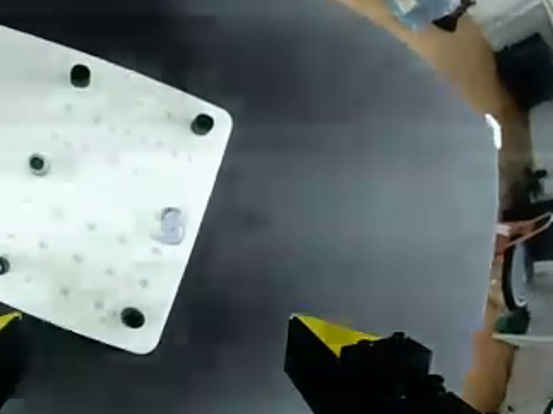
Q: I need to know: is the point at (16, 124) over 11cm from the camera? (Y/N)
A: Y
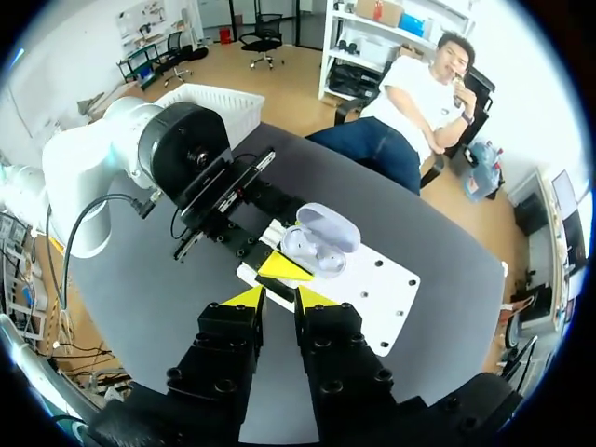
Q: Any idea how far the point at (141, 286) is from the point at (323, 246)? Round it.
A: ~36cm
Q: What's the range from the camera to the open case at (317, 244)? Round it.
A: ~13cm
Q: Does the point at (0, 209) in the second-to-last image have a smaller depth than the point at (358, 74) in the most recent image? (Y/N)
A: Y
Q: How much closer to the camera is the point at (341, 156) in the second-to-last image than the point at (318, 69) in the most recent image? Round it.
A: 192cm
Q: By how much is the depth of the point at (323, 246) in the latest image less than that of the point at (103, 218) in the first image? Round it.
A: 5cm
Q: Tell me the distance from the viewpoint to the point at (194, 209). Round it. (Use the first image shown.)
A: ~21cm
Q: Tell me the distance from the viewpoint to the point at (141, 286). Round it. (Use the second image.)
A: ~29cm
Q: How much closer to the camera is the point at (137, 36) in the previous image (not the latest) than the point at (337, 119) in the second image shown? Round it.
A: 63cm
